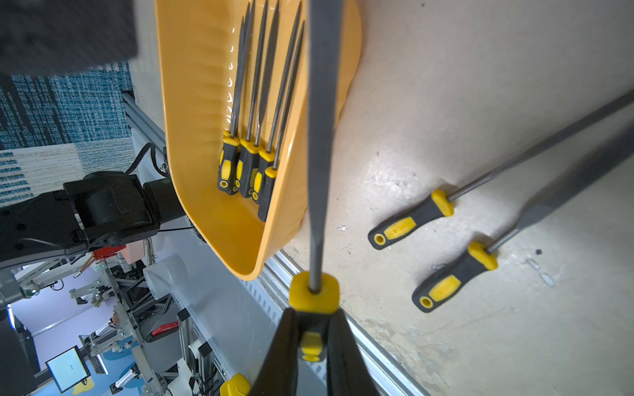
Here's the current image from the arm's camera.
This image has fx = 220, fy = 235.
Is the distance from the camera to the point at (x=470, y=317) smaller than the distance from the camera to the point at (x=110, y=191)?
yes
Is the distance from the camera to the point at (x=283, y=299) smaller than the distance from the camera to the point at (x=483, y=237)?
no
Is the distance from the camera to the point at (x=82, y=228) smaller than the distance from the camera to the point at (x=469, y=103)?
no
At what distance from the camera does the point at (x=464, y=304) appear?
152 mm from the camera.
